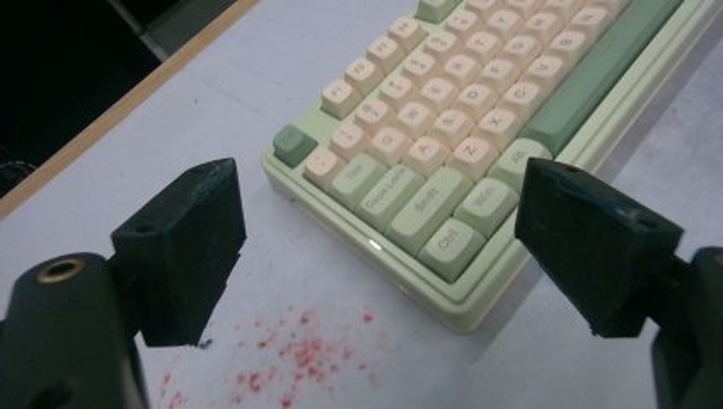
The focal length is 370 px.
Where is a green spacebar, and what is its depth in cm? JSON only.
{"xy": [558, 120], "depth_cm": 15.6}
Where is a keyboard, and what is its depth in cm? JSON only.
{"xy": [495, 82], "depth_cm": 17.8}
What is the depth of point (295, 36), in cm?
33.3
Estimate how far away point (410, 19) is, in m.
0.215
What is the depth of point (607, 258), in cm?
7.4
